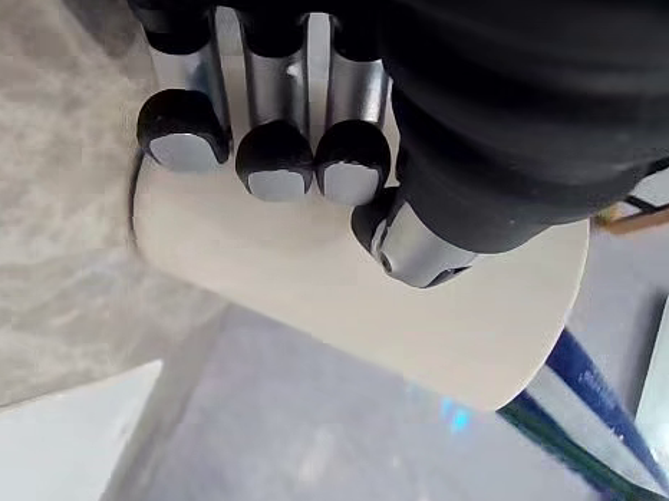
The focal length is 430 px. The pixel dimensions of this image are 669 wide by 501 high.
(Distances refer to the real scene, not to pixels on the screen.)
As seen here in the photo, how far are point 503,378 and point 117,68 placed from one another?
0.434ft

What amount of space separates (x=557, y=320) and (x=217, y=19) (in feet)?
0.406

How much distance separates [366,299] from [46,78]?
0.312ft

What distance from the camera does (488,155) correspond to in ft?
0.204

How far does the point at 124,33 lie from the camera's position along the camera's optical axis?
0.104 m

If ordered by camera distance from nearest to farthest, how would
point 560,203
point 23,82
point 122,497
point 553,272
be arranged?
point 560,203 → point 23,82 → point 553,272 → point 122,497

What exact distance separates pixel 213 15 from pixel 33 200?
6.1 centimetres

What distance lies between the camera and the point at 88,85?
0.329 ft

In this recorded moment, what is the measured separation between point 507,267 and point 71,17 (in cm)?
11.8

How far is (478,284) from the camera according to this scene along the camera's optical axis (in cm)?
11.9

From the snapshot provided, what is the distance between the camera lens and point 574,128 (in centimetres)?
5.4

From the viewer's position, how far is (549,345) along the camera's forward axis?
0.119 metres

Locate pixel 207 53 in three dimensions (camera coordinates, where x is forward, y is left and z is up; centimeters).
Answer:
(9.4, 2.8, 4.4)

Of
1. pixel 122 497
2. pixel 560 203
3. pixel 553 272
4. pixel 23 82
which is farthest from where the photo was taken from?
pixel 122 497

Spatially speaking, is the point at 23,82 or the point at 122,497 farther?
the point at 122,497

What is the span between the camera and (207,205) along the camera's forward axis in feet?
0.413

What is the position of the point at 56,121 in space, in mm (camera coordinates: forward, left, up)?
(96, 63, 30)

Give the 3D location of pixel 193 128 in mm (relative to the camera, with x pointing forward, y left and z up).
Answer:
(95, 32, 28)

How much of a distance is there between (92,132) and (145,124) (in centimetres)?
2.1

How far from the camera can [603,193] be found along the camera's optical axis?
6.5 cm

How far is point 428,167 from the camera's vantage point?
0.226 ft

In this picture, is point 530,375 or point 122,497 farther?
point 122,497
